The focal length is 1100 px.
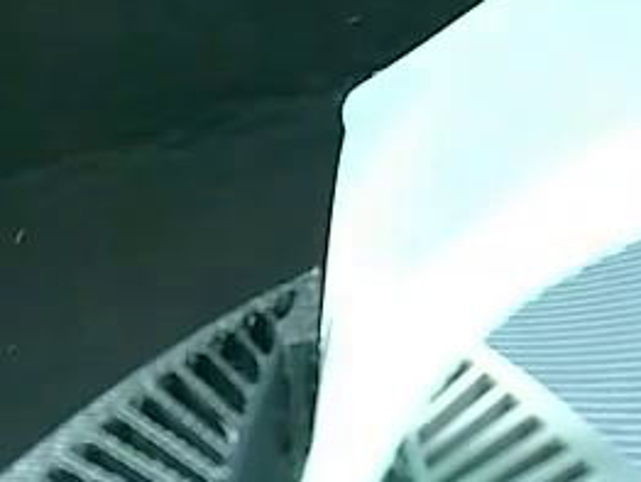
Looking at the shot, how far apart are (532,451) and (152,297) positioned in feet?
0.746

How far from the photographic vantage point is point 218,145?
315 millimetres

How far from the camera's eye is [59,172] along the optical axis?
326mm

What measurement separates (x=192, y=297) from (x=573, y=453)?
0.224 meters

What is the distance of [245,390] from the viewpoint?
115 mm

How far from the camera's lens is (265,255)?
31.0 cm

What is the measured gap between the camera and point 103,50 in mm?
324

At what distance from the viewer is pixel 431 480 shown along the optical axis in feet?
0.320

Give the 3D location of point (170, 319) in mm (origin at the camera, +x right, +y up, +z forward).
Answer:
(-41, -21, 316)

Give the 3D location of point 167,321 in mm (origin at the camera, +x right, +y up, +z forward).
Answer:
(-42, -22, 316)

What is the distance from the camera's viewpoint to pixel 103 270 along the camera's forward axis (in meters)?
0.321

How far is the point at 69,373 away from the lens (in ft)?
1.057

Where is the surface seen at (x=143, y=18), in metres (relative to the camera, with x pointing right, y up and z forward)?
(-0.051, 0.064, 0.322)

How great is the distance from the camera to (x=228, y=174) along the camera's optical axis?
0.314 metres
